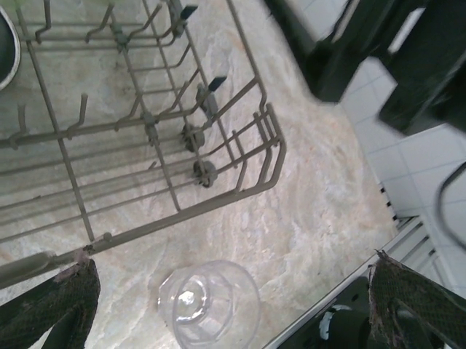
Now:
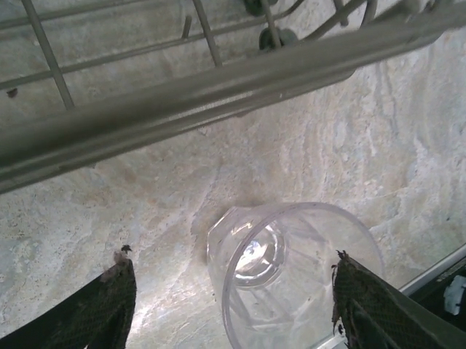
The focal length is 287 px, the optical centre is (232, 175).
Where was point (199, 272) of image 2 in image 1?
[152, 316]
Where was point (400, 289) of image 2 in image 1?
[291, 325]
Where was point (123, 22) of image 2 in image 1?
[111, 155]
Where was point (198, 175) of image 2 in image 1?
[153, 249]
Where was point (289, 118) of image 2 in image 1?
[212, 210]
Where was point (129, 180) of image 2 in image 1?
[108, 253]
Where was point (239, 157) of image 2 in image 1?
[180, 236]
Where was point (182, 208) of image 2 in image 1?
[142, 271]
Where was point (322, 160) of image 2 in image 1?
[234, 237]
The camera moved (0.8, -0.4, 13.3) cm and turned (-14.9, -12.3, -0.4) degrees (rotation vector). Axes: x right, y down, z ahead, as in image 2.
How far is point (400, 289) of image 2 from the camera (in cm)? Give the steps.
In image 1: (291, 325)
Lens distortion: small
With the camera's turn undone = (291, 325) rotated by (14.9, 12.3, 0.4) degrees = (349, 247)
Shift in x = 349 - 400 = -51 px
Pixels from centre = 349 - 232 = 117 px
Depth = (focal length * move right - pixels from centre * move ahead) / shift = (287 * 0.8 - 117 * 13.3) / (-51) = (229.6 - 1556.1) / (-51) = -1326.5 / (-51) = 26.0 cm
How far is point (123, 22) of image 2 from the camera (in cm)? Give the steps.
In image 1: (111, 155)
Lens distortion: small
With the camera's turn undone = (111, 155) rotated by (14.9, 12.3, 0.4) degrees = (175, 80)
Shift in y = 80 - 22 = 58 px
Pixels from centre = 80 - 175 = -95 px
Depth = (focal length * move down - pixels from centre * move ahead) / shift = (287 * (-0.4) - (-95) * 13.3) / 58 = (-114.8 - (-1263.5)) / 58 = 1148.7 / 58 = 19.8 cm
